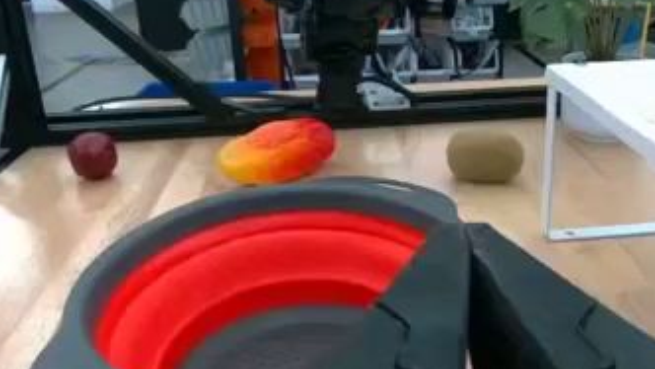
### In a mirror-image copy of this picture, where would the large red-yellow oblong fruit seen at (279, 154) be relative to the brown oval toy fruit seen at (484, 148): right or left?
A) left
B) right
B)

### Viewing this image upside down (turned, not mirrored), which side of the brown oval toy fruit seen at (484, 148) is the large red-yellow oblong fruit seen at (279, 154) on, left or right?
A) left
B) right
B)

